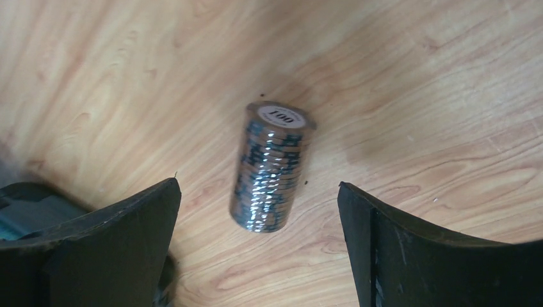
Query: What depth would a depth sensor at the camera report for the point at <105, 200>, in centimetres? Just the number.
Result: 27.4
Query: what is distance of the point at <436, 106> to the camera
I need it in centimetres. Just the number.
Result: 13.8
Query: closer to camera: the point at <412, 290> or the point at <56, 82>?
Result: point at <412, 290>
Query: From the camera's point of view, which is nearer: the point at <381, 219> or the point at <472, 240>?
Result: point at <472, 240>
